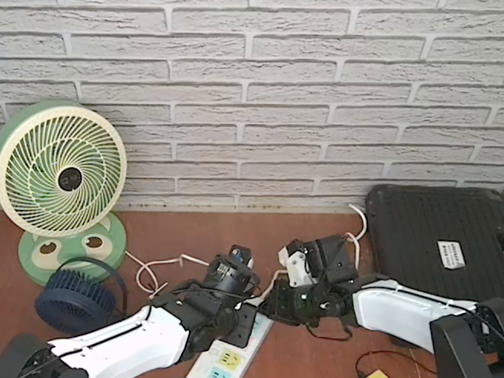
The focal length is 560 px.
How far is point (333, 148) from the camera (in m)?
1.15
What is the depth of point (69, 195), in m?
0.96
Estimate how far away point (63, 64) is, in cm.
100.3
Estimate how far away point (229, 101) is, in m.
1.06
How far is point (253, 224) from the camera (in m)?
1.22
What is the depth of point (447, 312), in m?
0.62
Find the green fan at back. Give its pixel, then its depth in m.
(59, 166), 0.930 m
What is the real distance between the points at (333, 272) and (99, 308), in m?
0.39
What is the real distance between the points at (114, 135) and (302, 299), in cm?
42.8
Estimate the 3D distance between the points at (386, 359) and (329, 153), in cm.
43.2
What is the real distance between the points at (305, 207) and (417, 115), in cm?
30.2
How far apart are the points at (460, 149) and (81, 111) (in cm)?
76.0
